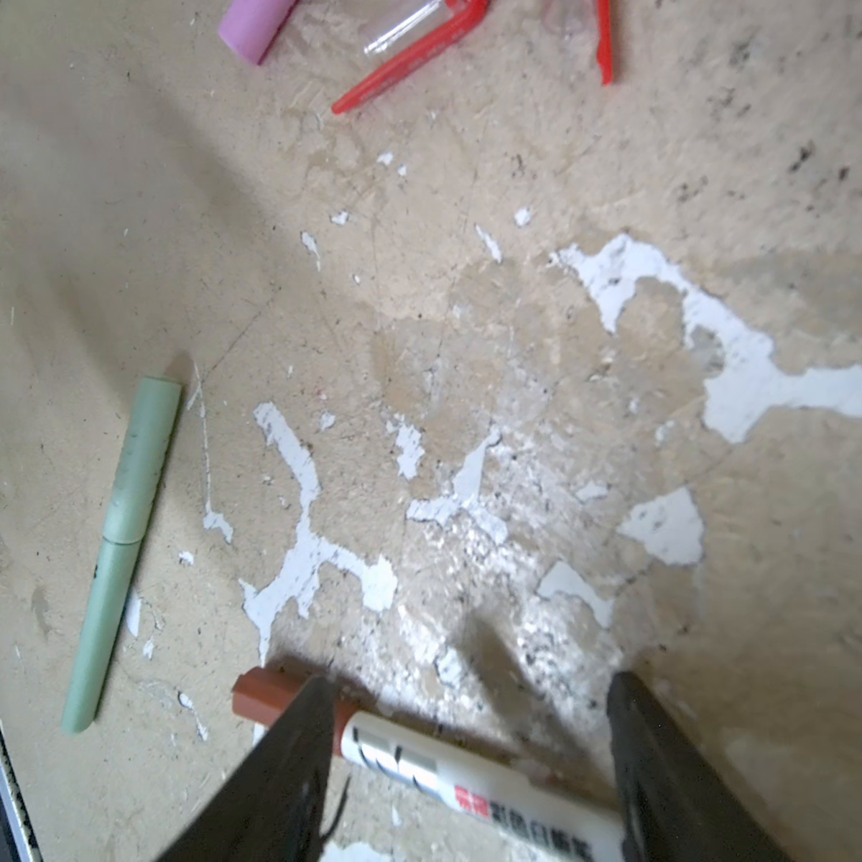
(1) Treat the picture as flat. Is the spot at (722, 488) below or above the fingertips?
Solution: above
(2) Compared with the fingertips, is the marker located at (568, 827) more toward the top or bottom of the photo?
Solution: bottom
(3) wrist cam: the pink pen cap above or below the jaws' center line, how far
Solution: up 12.2cm
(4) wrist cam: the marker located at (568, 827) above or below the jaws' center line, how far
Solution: down 2.3cm
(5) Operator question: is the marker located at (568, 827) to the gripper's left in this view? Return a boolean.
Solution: false
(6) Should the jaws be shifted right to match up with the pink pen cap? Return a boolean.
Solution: false
